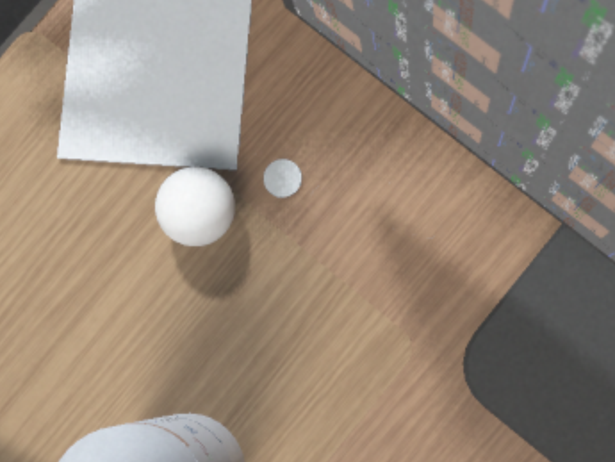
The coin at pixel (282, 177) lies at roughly 641mm from the camera.
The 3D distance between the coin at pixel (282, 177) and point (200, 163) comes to 43mm.
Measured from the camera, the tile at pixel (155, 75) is 651mm away.
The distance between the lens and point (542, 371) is 611mm.
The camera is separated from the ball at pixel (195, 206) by 605mm.
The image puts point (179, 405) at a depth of 635mm.
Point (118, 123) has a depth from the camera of 651mm.
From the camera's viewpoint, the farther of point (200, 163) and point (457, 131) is point (200, 163).
